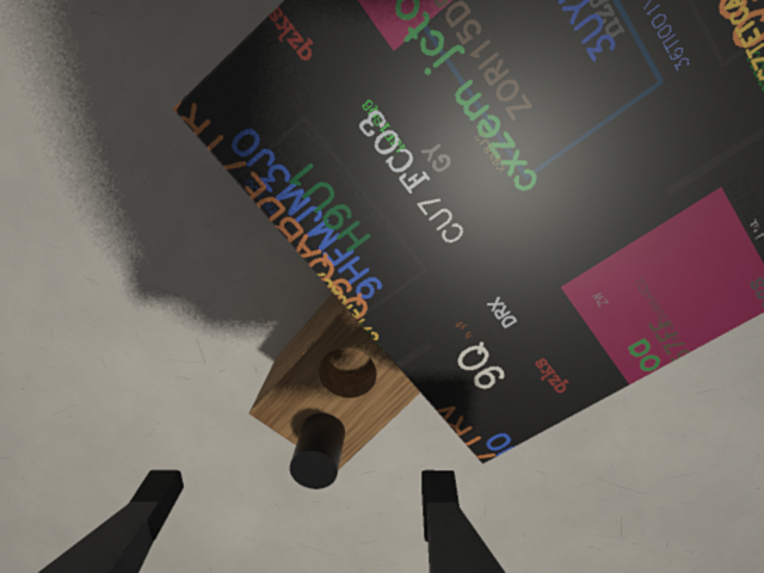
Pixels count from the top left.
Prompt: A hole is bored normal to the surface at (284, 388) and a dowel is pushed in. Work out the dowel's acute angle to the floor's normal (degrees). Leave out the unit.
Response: 0

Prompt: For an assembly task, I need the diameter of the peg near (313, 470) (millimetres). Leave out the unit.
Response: 19

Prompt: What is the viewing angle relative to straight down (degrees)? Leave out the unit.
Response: 23

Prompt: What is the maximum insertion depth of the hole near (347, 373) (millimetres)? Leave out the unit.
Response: 18

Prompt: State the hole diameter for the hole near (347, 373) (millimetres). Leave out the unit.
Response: 23

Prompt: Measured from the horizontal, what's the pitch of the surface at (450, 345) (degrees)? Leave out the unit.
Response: 0

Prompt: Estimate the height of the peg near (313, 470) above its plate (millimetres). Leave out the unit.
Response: 23

